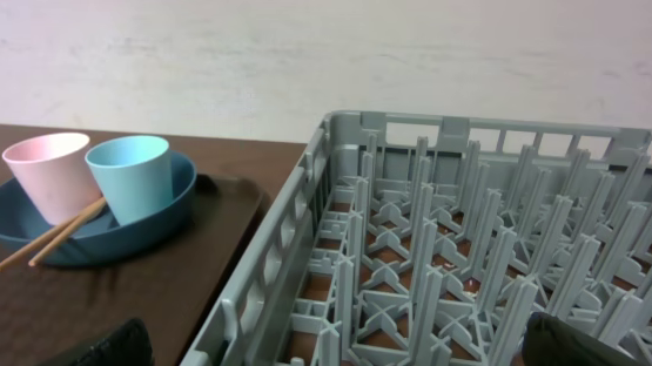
If the gripper needs to retreat from the light blue cup at column 132, row 177, does it go right or left from the camera's viewpoint? Right.
Say someone nudges the pinkish-white cup at column 45, row 160 straight away from the middle of the picture. Would it slide left or right? Left.
Is the light blue cup at column 132, row 177 neither left of the centre nor in the exact middle of the photo? No.
